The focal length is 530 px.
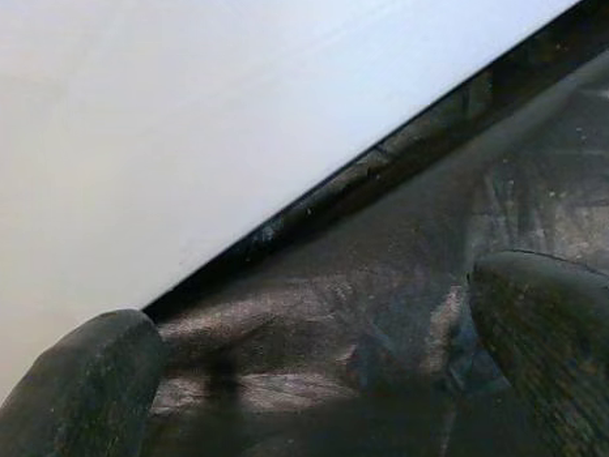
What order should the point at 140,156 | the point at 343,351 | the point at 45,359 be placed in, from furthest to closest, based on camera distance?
the point at 343,351 → the point at 140,156 → the point at 45,359

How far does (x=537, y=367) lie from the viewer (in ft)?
0.26

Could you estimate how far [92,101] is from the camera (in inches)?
4.16

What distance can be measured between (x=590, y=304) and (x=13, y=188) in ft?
0.34

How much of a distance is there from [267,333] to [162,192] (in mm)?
60

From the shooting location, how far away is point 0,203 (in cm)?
10.3

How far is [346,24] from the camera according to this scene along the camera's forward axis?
0.471 feet

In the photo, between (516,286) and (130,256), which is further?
(130,256)

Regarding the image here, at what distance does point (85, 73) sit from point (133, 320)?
53 mm

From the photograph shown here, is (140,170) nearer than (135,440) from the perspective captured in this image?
No

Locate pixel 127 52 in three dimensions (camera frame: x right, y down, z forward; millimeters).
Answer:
(-37, -36, 108)

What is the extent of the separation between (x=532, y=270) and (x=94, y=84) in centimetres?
8.9

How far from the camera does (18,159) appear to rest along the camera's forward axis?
101mm

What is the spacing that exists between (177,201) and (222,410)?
67 mm

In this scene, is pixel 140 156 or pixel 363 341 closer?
pixel 140 156

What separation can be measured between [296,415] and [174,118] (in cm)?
9.2

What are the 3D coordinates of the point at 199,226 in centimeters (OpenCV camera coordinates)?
(-2.9, 0.0, 14.2)

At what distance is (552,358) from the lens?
76 mm

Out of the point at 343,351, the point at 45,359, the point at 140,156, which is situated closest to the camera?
the point at 45,359

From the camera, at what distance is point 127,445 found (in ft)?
0.26

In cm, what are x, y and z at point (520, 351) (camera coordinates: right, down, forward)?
(3.4, 1.9, 8.5)

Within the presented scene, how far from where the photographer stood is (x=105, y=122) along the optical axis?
0.11 m

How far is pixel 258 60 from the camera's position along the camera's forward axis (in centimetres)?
12.9
